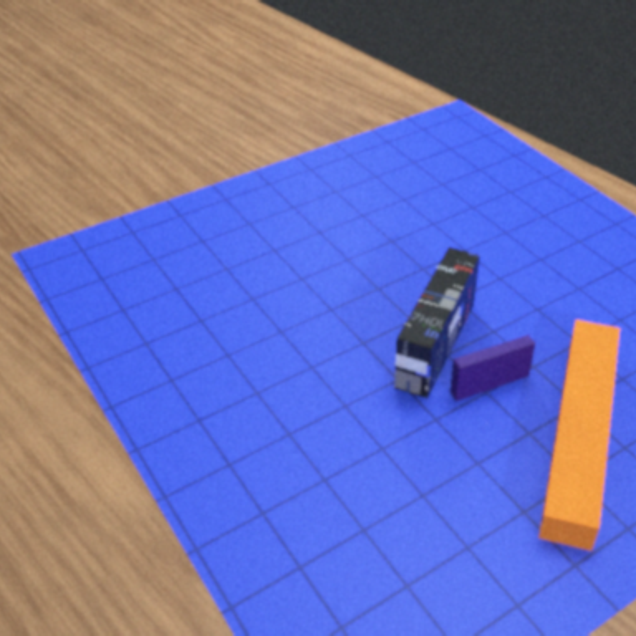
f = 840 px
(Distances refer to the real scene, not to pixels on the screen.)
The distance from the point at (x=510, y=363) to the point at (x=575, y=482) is 9.2 centimeters.
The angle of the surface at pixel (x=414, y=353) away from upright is 1 deg.
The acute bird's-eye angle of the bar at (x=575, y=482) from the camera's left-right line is 71 deg.
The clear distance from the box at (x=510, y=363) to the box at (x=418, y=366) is 1.0 centimeters.
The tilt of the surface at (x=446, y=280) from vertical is 90 deg.
